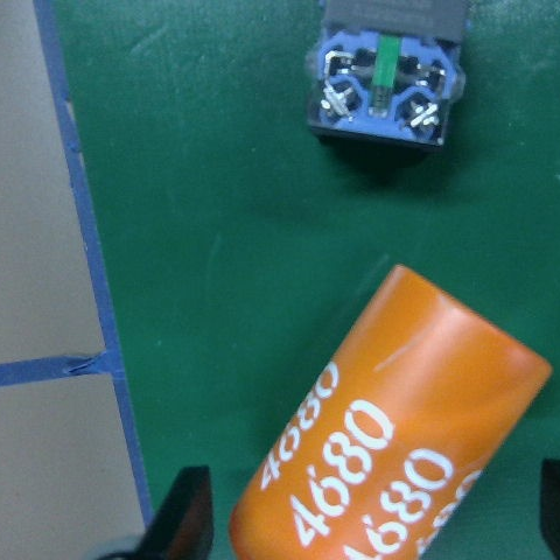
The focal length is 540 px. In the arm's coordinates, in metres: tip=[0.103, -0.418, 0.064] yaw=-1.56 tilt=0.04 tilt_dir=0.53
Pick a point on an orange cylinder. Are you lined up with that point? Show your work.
Orange cylinder: pixel (425, 387)
Spot straight below the gripper: (372, 475)
Offset right in the picture ~ 0.009 m
Offset up in the picture ~ 0.038 m
Picture right, in the arm's axes = (cos(yaw), sin(yaw)) = (cos(-1.56), sin(-1.56)) = (0.011, -1.000)
Picture up, in the arm's axes = (-sin(yaw), cos(yaw)) = (1.000, 0.011)
Move = offset right * picture right + offset up * picture up = 0.009 * (0.011, -1.000) + 0.038 * (1.000, 0.011) = (0.038, -0.009) m
New position = tip + move = (0.103, -0.418) + (0.038, -0.009) = (0.141, -0.427) m
Distance to move = sqrt(0.038**2 + (-0.009)**2) = 0.039 m
Lined up (within 0.02 m)? 0.039 >= 0.02, so no
